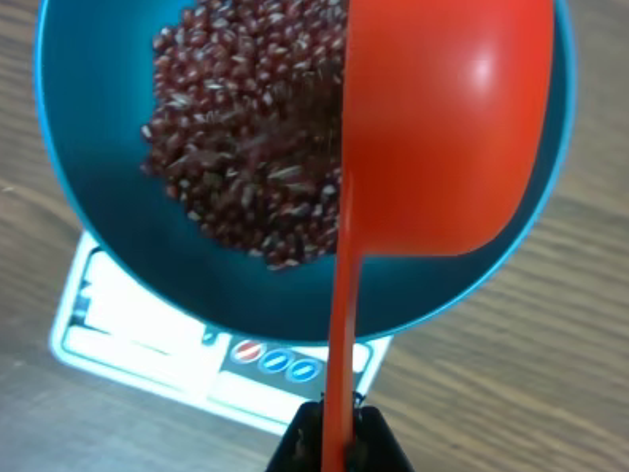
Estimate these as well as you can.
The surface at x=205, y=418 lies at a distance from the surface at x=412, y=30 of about 241 mm.
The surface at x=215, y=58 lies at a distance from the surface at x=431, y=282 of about 120 mm.
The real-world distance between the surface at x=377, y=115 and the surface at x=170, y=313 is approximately 188 mm.
